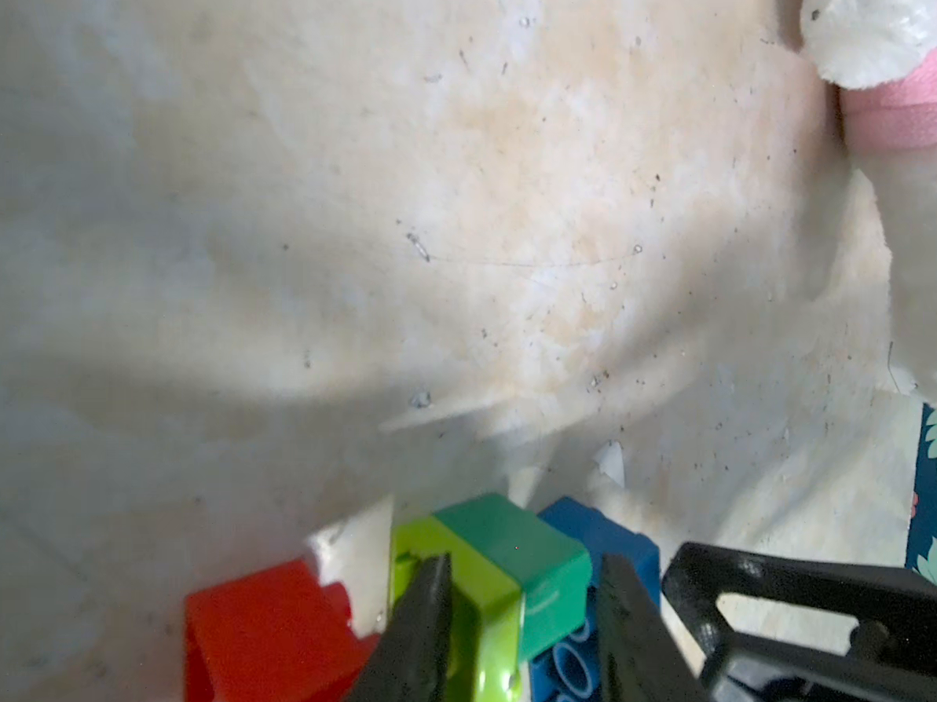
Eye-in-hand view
between the lime-green brick at (x=497, y=613) and the red brick at (x=261, y=640), the one closer to the fingertips is the lime-green brick.
The dark-green brick at (x=521, y=548) lies, in relation to the red brick at (x=261, y=640), on the right side of it in the image.
